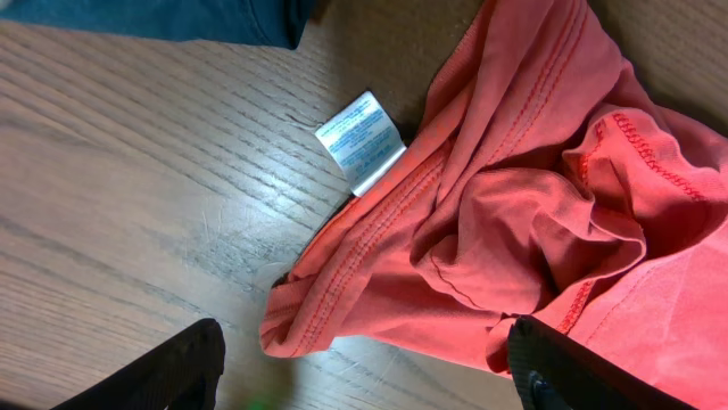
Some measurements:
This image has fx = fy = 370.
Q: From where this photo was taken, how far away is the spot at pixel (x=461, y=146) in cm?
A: ~15.1 cm
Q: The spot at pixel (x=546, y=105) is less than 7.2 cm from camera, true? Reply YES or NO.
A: NO
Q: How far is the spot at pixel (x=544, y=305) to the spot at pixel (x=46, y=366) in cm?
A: ~29.3 cm
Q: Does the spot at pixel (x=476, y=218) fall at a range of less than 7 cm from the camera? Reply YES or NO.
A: NO
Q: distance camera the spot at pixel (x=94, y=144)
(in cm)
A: ~17.4 cm
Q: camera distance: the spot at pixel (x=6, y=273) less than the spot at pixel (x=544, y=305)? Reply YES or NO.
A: NO
